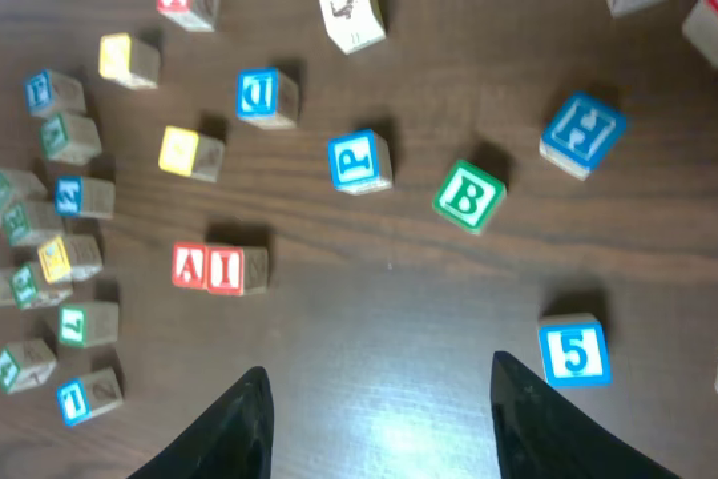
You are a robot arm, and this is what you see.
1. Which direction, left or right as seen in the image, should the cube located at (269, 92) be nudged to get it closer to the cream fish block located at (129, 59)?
left
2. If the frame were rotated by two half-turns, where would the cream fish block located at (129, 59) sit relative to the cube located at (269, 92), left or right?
left
